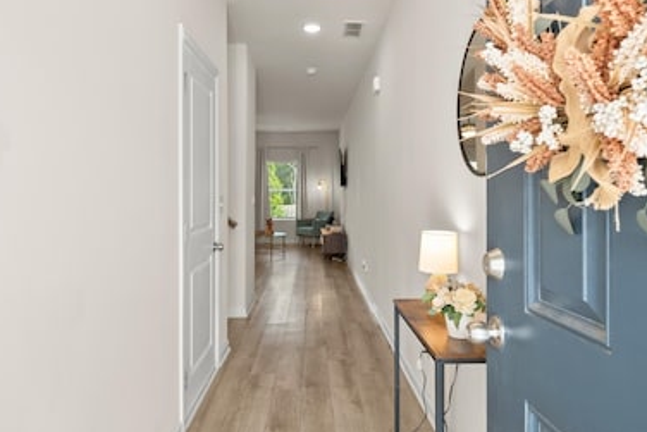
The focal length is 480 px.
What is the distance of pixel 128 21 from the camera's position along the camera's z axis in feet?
5.82

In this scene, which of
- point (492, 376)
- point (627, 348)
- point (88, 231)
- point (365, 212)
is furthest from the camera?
point (365, 212)

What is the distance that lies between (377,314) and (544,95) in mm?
4284

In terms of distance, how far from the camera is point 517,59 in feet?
2.05

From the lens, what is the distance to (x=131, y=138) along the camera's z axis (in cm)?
184

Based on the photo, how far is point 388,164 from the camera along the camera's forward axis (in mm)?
4132

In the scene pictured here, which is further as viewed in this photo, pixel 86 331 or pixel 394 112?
pixel 394 112

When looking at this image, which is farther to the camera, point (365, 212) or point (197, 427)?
point (365, 212)

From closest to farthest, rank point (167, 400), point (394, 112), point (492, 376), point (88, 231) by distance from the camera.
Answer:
point (492, 376) → point (88, 231) → point (167, 400) → point (394, 112)

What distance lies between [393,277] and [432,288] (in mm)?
1906

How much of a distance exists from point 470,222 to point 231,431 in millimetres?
1691

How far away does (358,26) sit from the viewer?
166 inches

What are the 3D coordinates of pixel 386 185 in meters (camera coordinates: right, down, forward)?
(0.56, -0.29, 4.25)

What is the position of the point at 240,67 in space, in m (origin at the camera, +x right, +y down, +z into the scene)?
(-0.83, -1.48, 4.60)

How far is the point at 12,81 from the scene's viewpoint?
109 centimetres

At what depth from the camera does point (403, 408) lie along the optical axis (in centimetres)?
288

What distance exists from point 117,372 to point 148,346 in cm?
32

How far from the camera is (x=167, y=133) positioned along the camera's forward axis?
2262 mm

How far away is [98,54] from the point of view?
1.53 metres

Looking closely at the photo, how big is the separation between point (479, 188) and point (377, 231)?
2.95 metres

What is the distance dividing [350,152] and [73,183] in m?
6.56

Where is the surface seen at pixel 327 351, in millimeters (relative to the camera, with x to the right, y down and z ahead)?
(32, 1065, 3901)

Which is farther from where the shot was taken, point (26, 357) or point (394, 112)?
point (394, 112)
